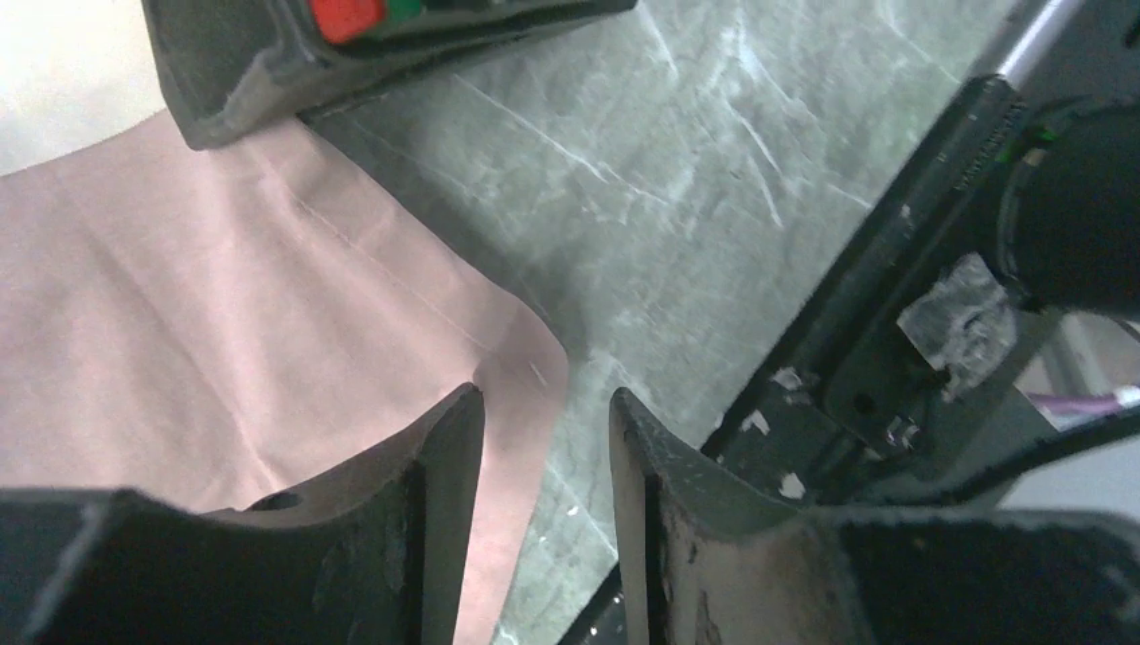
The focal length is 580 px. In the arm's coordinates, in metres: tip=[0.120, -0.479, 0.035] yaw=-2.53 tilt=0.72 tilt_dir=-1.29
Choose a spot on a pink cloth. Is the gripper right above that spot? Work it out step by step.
Pink cloth: pixel (248, 319)
Going straight down, the gripper lands at: (529, 373)
Gap right in the picture ~ -0.072 m
Gap up in the picture ~ 0.020 m
Picture right, in the arm's axes = (cos(yaw), sin(yaw)) = (cos(-2.53), sin(-2.53)) = (-0.819, -0.574)
Picture up, in the arm's axes = (-sin(yaw), cos(yaw)) = (0.574, -0.819)
Move = gap right * picture right + gap up * picture up = -0.072 * (-0.819, -0.574) + 0.020 * (0.574, -0.819) = (0.070, 0.025) m
Target = tip + move = (0.120, -0.479) + (0.070, 0.025) = (0.190, -0.454) m
Distance to move = sqrt(0.070**2 + 0.025**2) = 0.074 m
Lined up (within 0.02 m)? 0.074 >= 0.02, so no
